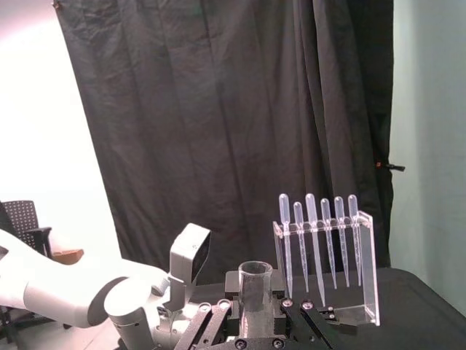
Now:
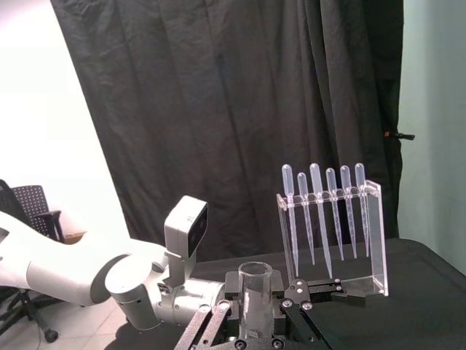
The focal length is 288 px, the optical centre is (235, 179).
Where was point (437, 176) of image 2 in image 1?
[427, 206]
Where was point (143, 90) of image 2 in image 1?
[144, 112]
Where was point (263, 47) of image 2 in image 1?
[263, 77]
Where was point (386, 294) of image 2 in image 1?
[377, 324]
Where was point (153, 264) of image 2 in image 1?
[153, 287]
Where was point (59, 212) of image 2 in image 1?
[49, 229]
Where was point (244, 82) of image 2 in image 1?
[243, 110]
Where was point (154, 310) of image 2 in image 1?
[152, 333]
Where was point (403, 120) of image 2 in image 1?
[393, 152]
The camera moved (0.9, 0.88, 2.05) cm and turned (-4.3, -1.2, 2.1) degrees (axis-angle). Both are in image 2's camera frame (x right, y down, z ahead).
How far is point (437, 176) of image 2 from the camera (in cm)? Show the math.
Same point in image 1: (427, 206)
Lens distortion: small
Corrected for the turn = (427, 206) rotated by (4.3, 1.2, -2.1) degrees = (436, 177)
Parallax in x = 436 − 437 = -1 px, too small to triangulate
Depth ≈ 102.0 cm
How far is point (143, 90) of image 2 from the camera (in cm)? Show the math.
Same point in image 1: (144, 112)
Lens distortion: small
Corrected for the turn = (144, 112) rotated by (4.3, 1.2, -2.1) degrees = (146, 93)
Parallax in x = 146 − 143 = 3 px, too small to triangulate
Depth ≈ 126.1 cm
